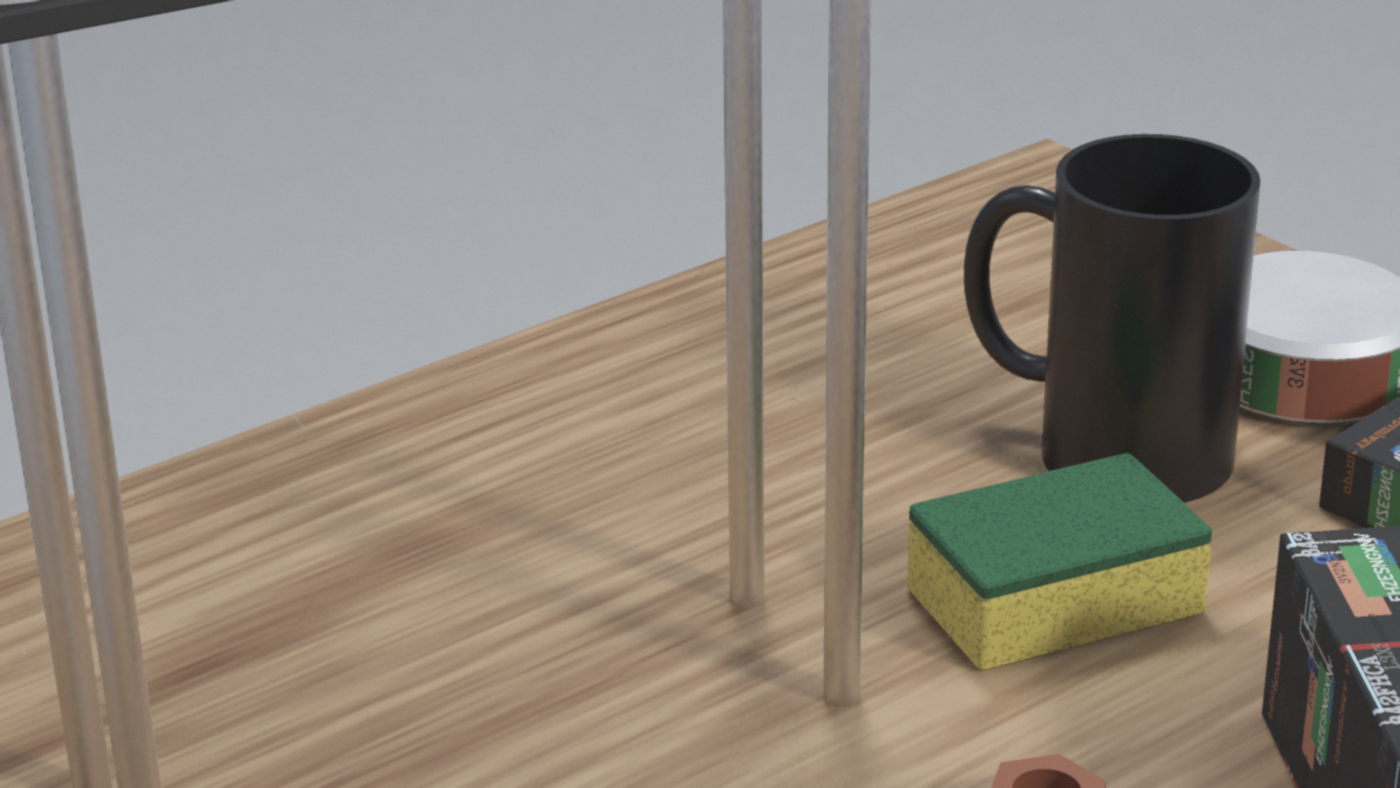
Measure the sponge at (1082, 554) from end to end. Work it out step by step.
Actual span: about 10.0 cm
Opposite edges: (914, 594), (1208, 525)
Span in the image = sqrt((1208 - 914)^2 + (594 - 525)^2) = 302 px
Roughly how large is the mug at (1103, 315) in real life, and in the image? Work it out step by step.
Actual span: about 11.7 cm
Opposite edges: (1090, 461), (1120, 135)
Span in the image = sqrt((1120 - 1090)^2 + (461 - 135)^2) = 327 px
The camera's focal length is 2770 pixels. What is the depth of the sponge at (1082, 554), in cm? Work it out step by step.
Distance from the camera = focal length * actual span / span in the image = 2770 * 10.0 / 302 = 91.7 cm
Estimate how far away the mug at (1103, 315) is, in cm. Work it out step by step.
Distance from the camera = focal length * actual span / span in the image = 2770 * 11.7 / 327 = 99.1 cm
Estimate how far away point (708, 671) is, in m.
0.904
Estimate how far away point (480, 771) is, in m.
0.859
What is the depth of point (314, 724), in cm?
88.2
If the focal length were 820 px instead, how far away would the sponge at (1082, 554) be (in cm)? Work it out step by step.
Distance from the camera = focal length * actual span / span in the image = 820 * 10.0 / 302 = 27.2 cm
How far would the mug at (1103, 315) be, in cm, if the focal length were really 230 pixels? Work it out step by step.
Distance from the camera = focal length * actual span / span in the image = 230 * 11.7 / 327 = 8.2 cm
